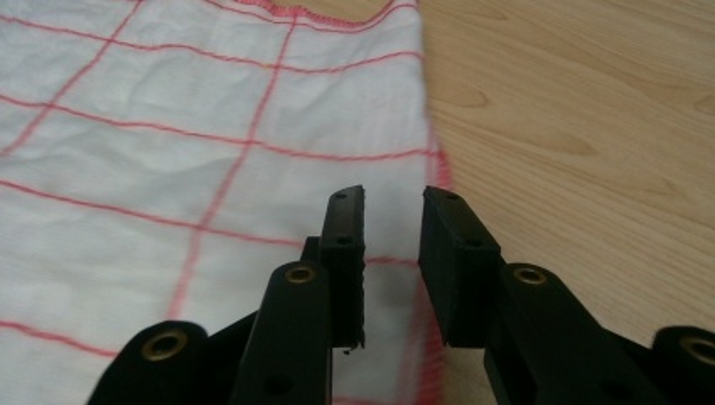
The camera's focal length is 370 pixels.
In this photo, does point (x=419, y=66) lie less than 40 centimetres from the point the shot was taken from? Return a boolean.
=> true
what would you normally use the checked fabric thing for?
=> drying dishes or wiping up
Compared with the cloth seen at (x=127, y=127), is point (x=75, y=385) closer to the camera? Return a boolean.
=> true
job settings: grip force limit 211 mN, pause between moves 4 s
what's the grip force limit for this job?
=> the grip force limit is 211 mN.
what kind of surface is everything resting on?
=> it's a light brown surface with a wood grain look.
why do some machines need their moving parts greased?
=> grease cuts down friction so the parts wear more slowly and move smoothly.
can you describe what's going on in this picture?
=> a white cloth with a grid of red lines is spread out over the left side of the view, with a bare wood-look surface on the right. a black gripper reaches in from the bottom with its two jaws open near the cloth's edge. nothing is clearly being held yet.
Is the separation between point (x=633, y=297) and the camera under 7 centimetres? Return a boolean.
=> false
